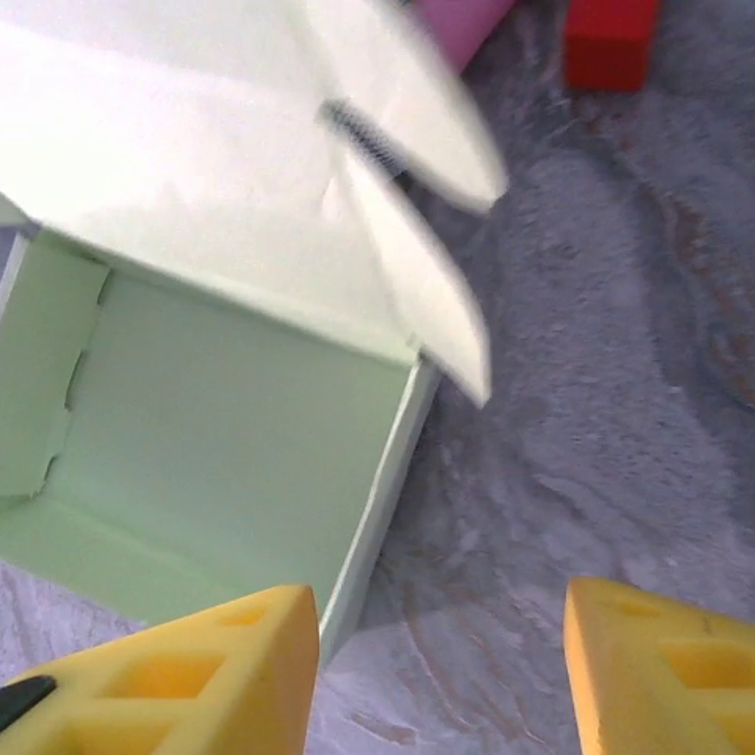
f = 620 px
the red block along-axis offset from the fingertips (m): 0.178
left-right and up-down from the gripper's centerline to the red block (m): right 0.062, then up 0.091
